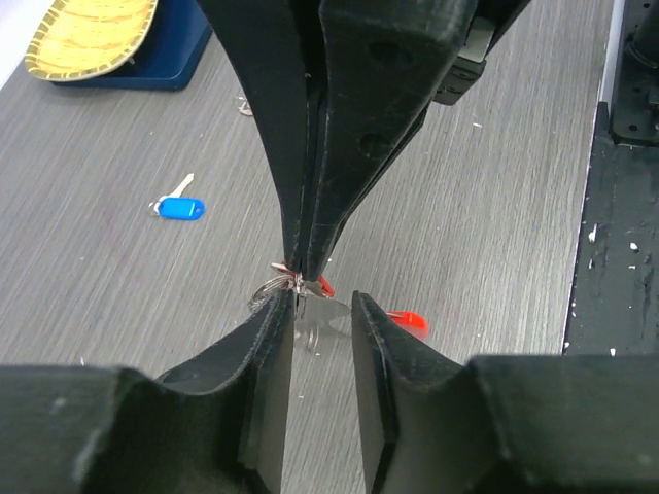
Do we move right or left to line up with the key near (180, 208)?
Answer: It's left for the key near (180, 208).
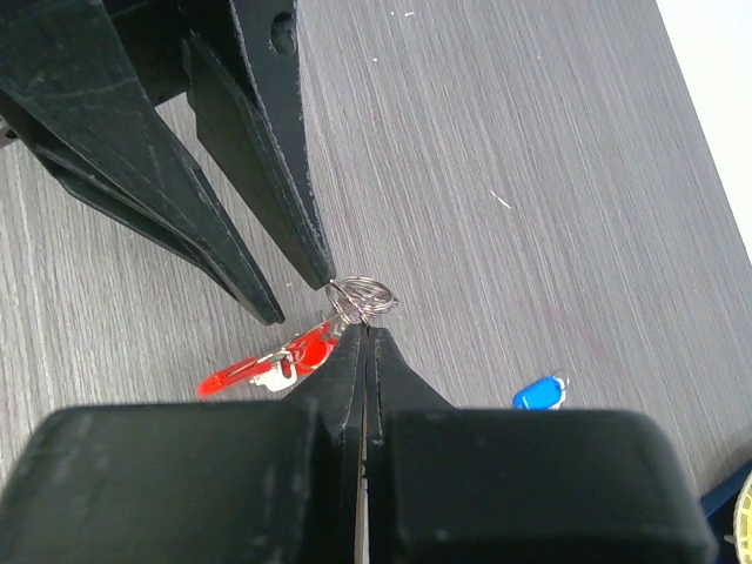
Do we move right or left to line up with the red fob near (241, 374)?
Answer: It's left for the red fob near (241, 374).
